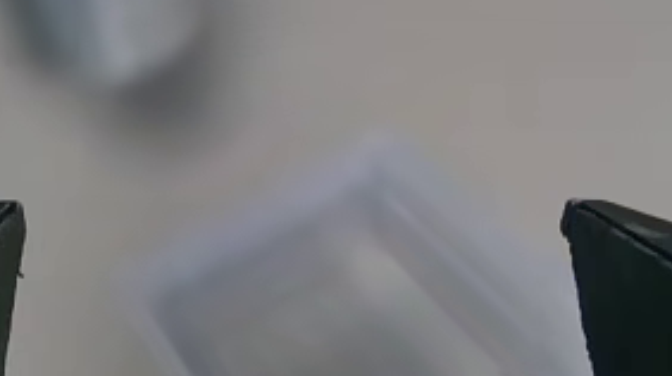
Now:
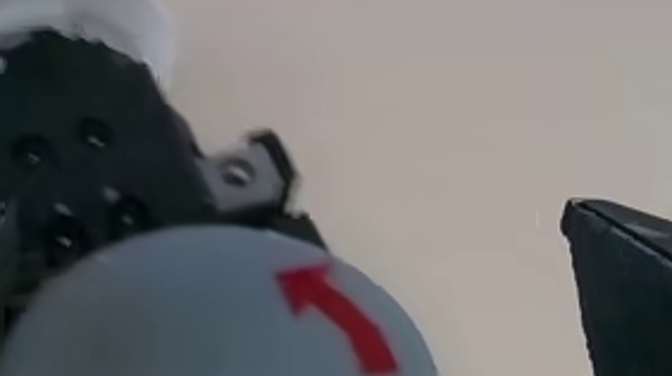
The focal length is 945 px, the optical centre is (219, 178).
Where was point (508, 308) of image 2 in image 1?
[444, 25]
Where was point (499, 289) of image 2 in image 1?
[434, 13]
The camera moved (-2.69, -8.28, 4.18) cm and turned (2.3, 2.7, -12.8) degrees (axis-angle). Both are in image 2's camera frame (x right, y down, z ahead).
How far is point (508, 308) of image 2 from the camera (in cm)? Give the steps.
Match in image 1: (444, 25)
Lens distortion: small
With the camera's turn undone = (444, 25) rotated by (-2.3, -2.7, 12.8) degrees = (420, 113)
Shift in y = 113 - 308 = -195 px
Pixels from centre = 113 - 178 = -65 px
Depth = (focal length · move down - pixels from centre · move ahead) / shift = (945 · (-8.28) - (-65) · 4.18) / (-195) = (-7824.6 - (-271.7)) / (-195) = -7552.9 / (-195) = 38.7 cm
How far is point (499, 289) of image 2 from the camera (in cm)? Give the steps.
Match in image 1: (434, 13)
Lens distortion: small
With the camera's turn undone = (434, 13) rotated by (-2.3, -2.7, 12.8) degrees = (413, 99)
Shift in y = 99 - 289 = -190 px
Pixels from centre = 99 - 178 = -79 px
Depth = (focal length · move down - pixels from centre · move ahead) / shift = (945 · (-8.28) - (-79) · 4.18) / (-190) = (-7824.6 - (-330.22)) / (-190) = -7494.38 / (-190) = 39.4 cm
